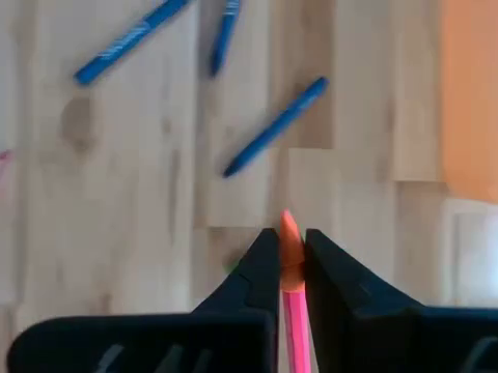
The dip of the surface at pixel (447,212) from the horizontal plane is 0°.
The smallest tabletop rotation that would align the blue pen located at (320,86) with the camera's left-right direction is 45°.
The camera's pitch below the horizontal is 81°.
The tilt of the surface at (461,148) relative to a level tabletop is 0°.
